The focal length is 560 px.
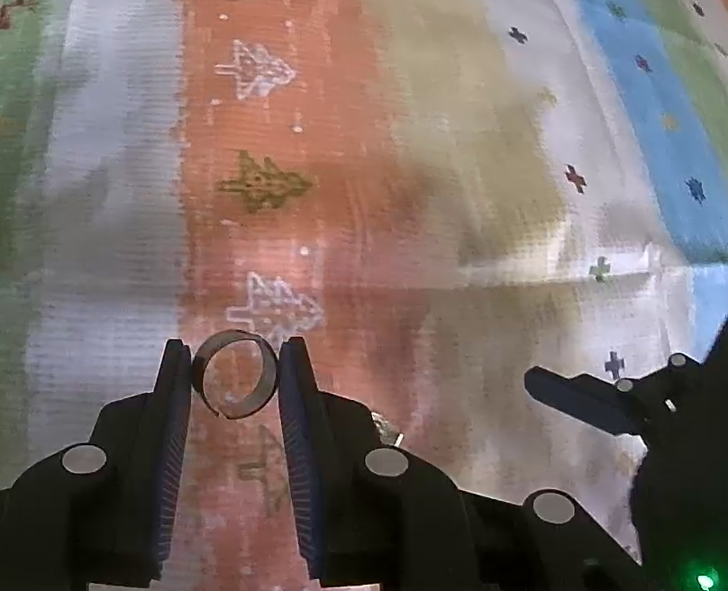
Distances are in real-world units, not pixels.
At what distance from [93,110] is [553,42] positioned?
0.317m

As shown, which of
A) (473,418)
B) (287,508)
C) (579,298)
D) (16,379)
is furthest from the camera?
(579,298)

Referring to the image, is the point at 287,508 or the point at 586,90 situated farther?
the point at 586,90

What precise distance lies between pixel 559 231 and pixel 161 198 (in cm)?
21.6

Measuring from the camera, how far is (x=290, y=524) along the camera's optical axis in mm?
215

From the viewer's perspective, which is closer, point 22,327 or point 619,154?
point 22,327

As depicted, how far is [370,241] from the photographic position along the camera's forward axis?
26.4 cm

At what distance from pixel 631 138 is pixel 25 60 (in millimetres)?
392

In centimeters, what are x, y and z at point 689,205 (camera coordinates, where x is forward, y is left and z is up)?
(36.2, -25.0, 5.6)

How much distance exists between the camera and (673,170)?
1.204 ft

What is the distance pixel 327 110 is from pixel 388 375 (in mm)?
138

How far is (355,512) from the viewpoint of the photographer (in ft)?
0.253

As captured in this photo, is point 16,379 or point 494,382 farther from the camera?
point 494,382

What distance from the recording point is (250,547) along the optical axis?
0.206m

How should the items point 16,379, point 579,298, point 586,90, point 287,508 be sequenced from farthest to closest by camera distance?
point 586,90 > point 579,298 > point 287,508 > point 16,379

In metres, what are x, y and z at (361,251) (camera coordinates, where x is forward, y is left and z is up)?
(0.261, 0.001, 0.020)

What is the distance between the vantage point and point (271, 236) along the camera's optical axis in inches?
9.71

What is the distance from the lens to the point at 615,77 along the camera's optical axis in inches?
14.83

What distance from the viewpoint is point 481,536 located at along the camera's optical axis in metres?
0.076

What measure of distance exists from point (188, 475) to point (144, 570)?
149mm

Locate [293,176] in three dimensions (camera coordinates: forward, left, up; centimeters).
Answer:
(26.1, 3.3, 5.7)

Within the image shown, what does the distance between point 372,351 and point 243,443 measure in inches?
2.80

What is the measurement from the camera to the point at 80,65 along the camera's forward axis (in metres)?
0.237
